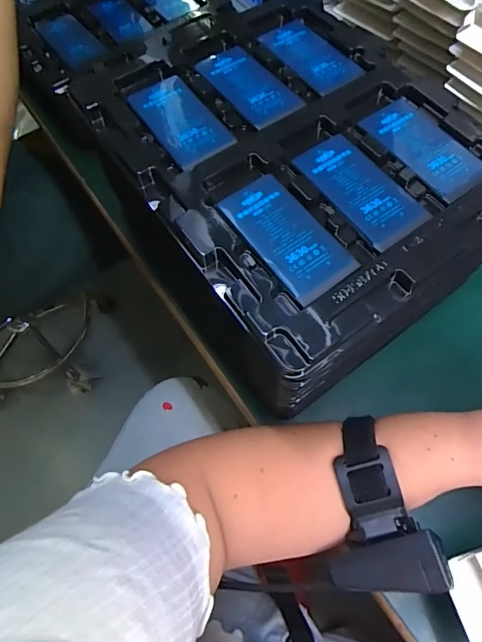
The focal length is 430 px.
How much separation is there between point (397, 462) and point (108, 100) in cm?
31.3

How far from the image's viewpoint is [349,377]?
366 millimetres

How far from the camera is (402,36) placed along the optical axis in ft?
1.216

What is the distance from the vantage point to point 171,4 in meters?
0.459

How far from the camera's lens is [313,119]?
0.286 m

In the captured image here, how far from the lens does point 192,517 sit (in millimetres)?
261

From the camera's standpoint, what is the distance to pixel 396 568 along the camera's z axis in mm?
269

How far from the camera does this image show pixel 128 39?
1.448 feet

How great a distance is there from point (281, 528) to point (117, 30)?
49.6 centimetres

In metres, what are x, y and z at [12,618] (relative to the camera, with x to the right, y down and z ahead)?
(-0.077, 0.100, 0.162)

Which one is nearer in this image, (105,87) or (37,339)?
(105,87)

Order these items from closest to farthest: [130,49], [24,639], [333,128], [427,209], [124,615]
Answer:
[24,639] < [124,615] < [427,209] < [333,128] < [130,49]

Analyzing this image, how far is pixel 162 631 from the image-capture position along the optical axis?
198 millimetres

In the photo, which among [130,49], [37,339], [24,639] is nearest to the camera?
[24,639]

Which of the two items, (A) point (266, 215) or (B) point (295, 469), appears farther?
(B) point (295, 469)

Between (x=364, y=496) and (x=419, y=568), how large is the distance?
49 millimetres

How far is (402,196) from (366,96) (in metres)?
0.094

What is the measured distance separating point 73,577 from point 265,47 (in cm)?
35.4

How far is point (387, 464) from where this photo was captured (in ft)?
0.890

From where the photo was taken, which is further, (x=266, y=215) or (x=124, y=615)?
(x=266, y=215)

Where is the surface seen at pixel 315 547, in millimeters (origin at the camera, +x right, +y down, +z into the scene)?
(49, 143, 290)

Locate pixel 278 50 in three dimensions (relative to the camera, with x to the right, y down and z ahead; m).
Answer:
(0.030, -0.212, 0.317)

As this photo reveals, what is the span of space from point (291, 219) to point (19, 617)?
0.713 ft
